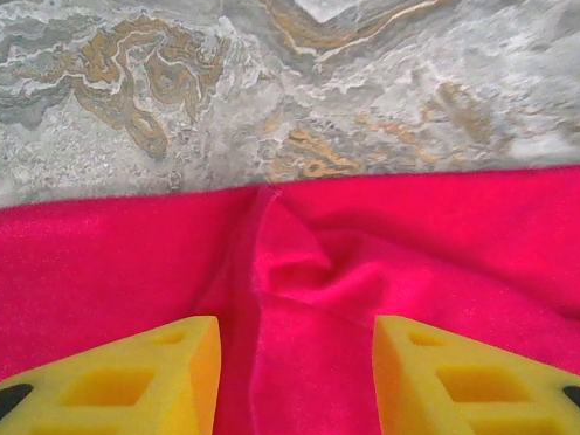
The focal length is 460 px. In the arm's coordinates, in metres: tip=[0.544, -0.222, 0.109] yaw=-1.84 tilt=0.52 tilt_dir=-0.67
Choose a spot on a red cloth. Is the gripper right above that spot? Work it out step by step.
Red cloth: pixel (532, 262)
Going straight down, the gripper lands at: (252, 275)
Error right in the picture ≈ 0.121 m
Error up in the picture ≈ -0.002 m
Picture right, in the arm's axes = (cos(yaw), sin(yaw)) = (cos(-1.84), sin(-1.84)) = (-0.266, -0.964)
Picture up, in the arm's axes = (-sin(yaw), cos(yaw)) = (0.964, -0.266)
Move = error right * picture right + error up * picture up = 0.121 * (-0.266, -0.964) + (-0.002) * (0.964, -0.266) = (-0.034, -0.116) m
Goal = tip + move = (0.544, -0.222) + (-0.034, -0.116) = (0.510, -0.338) m
Length of the move = sqrt((-0.034)^2 + (-0.116)^2) = 0.121 m
Lined up (within 0.02 m)? 0.121 >= 0.02, so no
